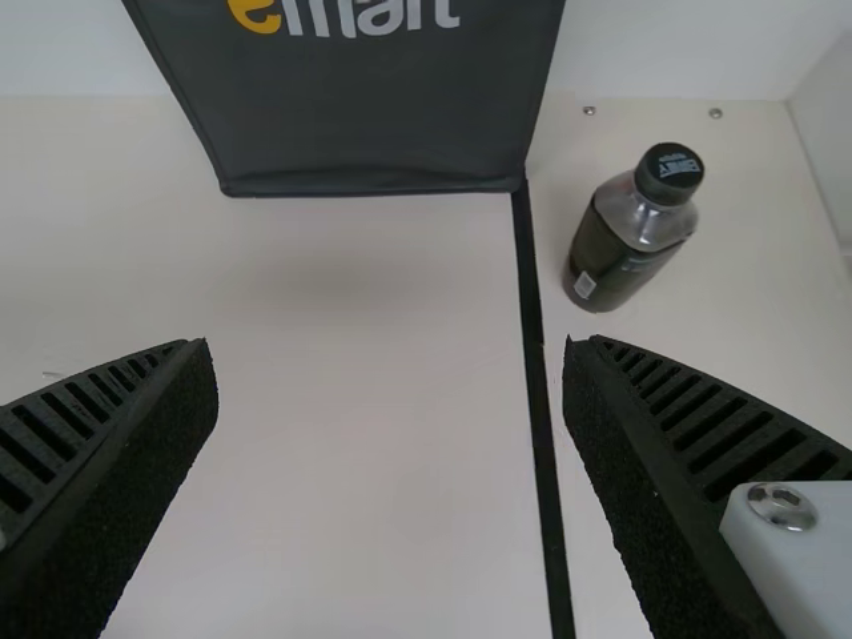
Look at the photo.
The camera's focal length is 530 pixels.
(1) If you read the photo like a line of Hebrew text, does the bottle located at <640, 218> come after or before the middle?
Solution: before
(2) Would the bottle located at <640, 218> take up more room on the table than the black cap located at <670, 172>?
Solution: yes
